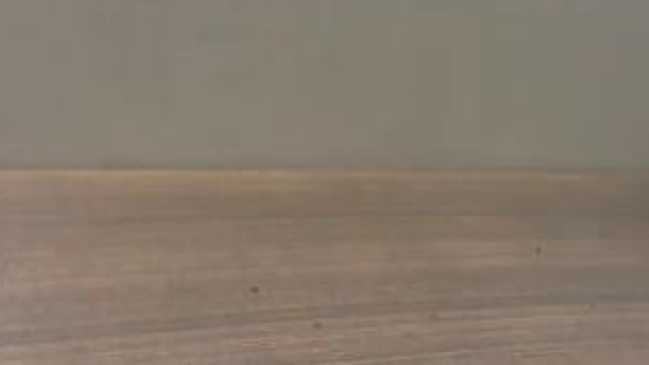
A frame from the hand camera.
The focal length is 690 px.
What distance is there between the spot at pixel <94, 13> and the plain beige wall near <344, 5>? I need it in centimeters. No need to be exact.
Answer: 20
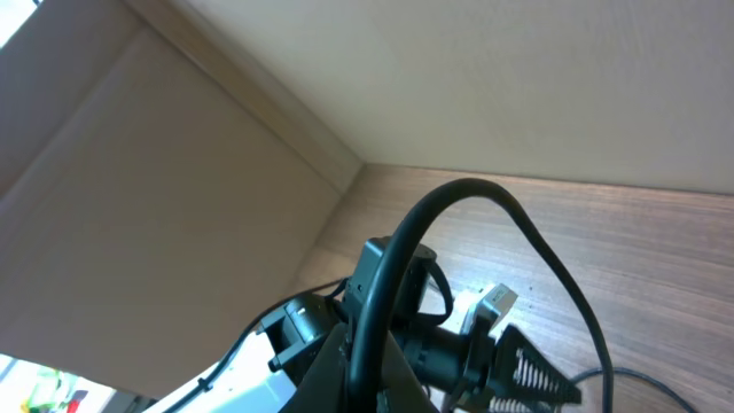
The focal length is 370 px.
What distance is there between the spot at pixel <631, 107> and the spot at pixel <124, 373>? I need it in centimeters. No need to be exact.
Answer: 104
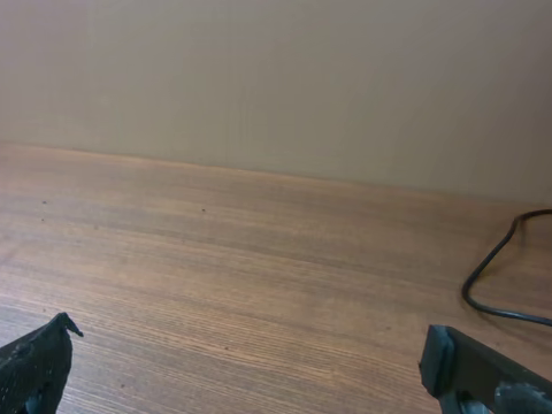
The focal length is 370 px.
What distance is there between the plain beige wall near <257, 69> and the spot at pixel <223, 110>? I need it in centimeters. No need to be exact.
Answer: 9
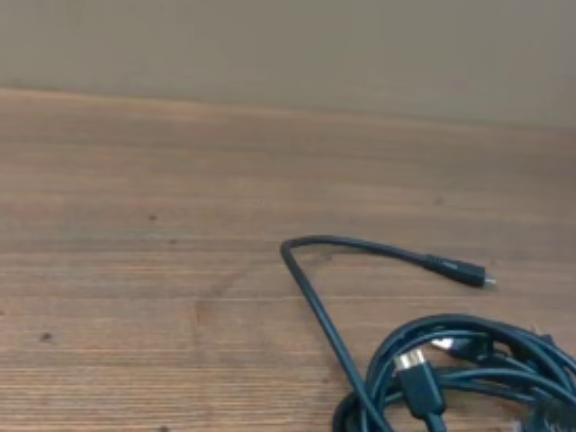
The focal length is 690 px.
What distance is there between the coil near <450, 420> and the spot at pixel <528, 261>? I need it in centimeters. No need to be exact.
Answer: 18
